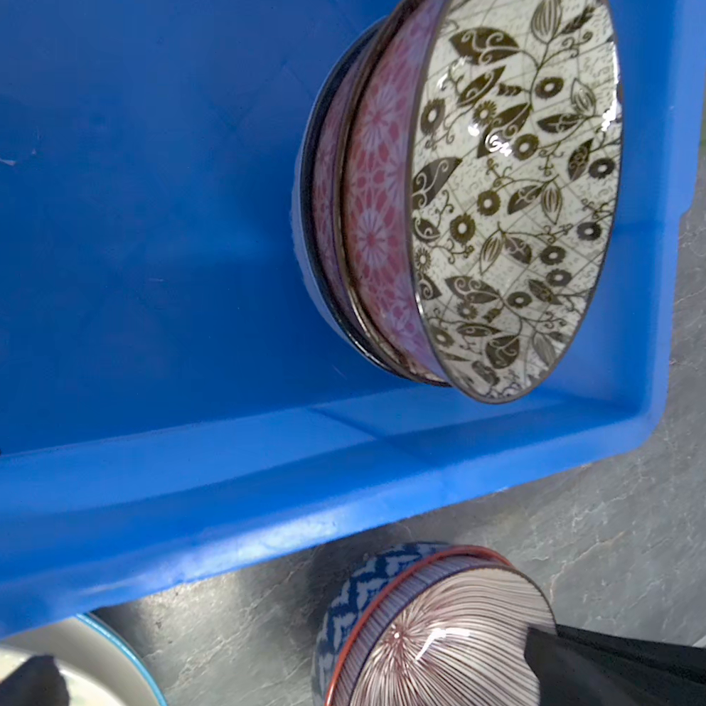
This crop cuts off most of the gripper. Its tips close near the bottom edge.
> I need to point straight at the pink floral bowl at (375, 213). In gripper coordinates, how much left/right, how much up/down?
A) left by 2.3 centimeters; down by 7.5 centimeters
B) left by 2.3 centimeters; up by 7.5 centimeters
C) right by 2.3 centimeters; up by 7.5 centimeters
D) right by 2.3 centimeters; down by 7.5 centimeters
C
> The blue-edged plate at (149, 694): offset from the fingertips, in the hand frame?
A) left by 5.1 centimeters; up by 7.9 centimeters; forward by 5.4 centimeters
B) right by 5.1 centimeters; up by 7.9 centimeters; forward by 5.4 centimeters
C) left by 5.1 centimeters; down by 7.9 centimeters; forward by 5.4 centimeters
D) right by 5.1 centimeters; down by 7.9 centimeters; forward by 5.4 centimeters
C
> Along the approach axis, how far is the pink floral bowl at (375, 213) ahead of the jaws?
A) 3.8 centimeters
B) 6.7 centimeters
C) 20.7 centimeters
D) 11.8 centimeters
B
